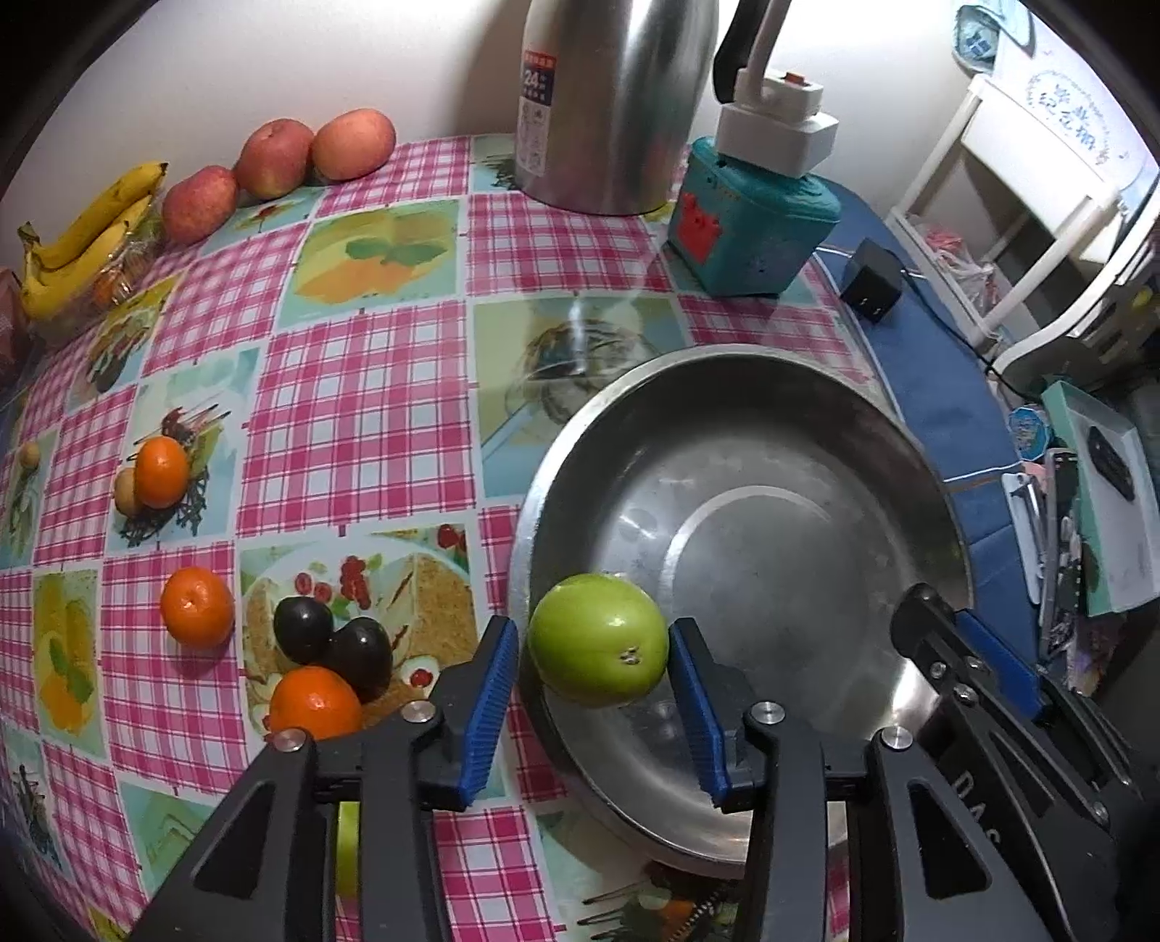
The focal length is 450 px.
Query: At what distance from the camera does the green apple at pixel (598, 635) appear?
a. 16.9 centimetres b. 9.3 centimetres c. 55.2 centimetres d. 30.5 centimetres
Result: b. 9.3 centimetres
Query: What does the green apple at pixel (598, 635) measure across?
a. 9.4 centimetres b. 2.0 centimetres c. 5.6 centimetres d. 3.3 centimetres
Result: d. 3.3 centimetres
